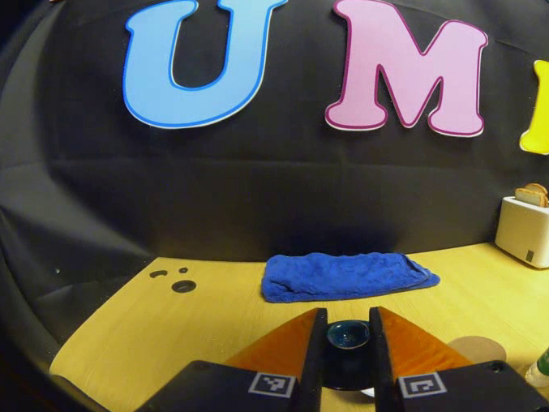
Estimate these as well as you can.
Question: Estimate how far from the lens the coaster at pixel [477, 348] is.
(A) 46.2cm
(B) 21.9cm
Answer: (B)

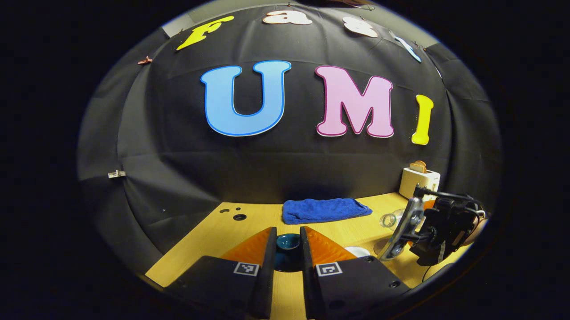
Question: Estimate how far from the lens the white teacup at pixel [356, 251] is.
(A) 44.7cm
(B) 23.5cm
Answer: (B)

